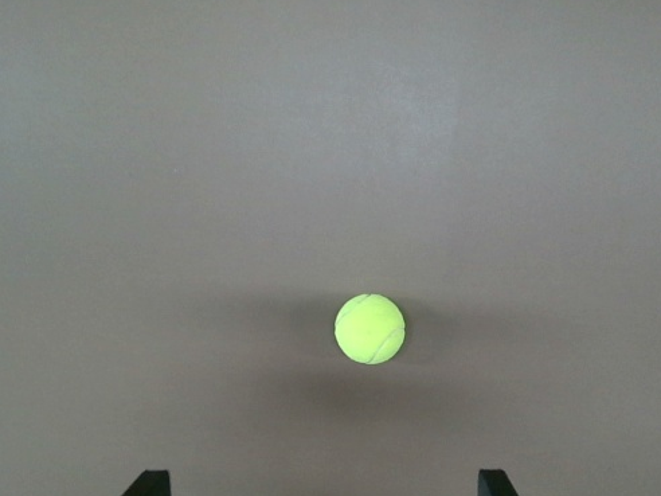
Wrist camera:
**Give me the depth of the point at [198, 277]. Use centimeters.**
About 52.9 centimeters

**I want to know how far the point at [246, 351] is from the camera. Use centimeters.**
About 53.3 centimeters

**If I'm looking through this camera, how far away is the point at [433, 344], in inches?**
About 20.2 inches

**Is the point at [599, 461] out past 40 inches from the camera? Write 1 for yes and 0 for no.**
0

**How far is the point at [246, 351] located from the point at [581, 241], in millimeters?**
About 347 millimeters

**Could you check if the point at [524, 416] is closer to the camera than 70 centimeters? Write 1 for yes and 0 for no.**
1

